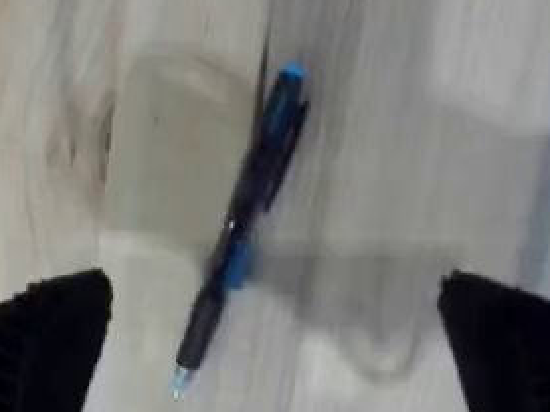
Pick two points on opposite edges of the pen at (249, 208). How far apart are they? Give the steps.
True span ≈ 14.3 cm
Edges: (185, 389), (300, 68)
Span in the image = √((300 - 185)² + (389 - 68)²) = 341 px
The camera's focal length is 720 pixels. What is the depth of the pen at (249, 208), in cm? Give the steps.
Depth = focal length · true span / span in the image = 720 · 14.3 / 341 = 30.2 cm
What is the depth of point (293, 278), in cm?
29.7
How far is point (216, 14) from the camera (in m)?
0.277
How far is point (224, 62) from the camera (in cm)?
28.0
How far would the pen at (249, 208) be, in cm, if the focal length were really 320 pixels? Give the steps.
Depth = focal length · true span / span in the image = 320 · 14.3 / 341 = 13.4 cm
